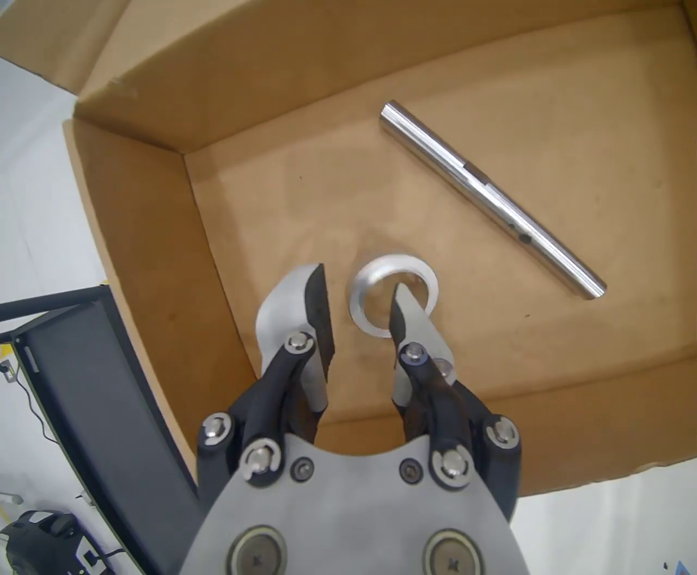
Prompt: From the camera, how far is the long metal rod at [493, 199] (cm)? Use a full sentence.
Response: The long metal rod at [493, 199] has a depth from the camera of 13.8cm.

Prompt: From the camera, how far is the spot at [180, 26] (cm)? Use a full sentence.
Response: The spot at [180, 26] has a depth from the camera of 8.6cm.

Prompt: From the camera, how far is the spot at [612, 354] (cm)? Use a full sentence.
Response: The spot at [612, 354] has a depth from the camera of 14.9cm.

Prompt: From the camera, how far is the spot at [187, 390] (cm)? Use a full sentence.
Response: The spot at [187, 390] has a depth from the camera of 12.8cm.

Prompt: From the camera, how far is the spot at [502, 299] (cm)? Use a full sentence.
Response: The spot at [502, 299] has a depth from the camera of 15.4cm.

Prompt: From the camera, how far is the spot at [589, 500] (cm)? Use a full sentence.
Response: The spot at [589, 500] has a depth from the camera of 17.1cm.

